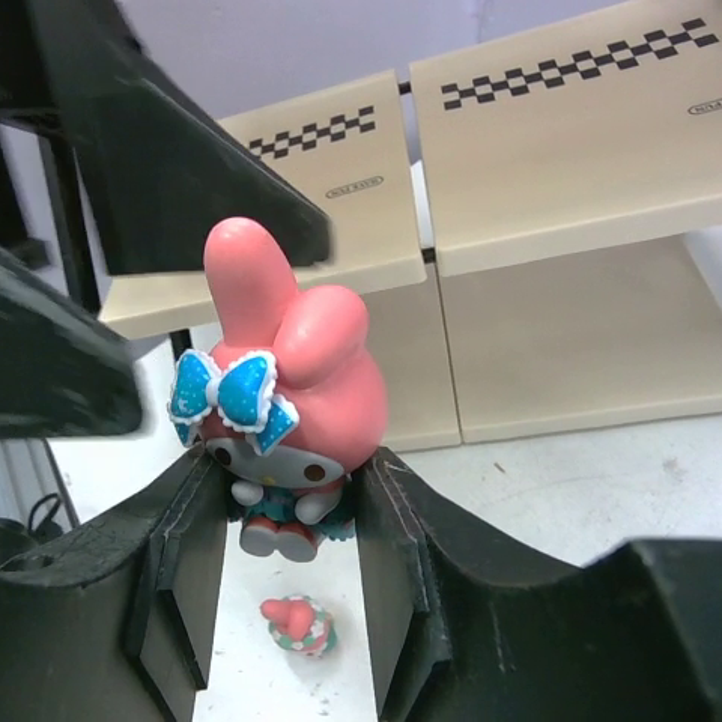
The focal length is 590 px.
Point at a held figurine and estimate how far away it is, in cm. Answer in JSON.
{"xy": [331, 388], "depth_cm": 12.1}
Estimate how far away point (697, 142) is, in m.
0.34
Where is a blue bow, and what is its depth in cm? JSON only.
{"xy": [245, 393], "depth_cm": 11.1}
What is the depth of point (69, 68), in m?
0.16
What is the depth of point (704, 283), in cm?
51.0
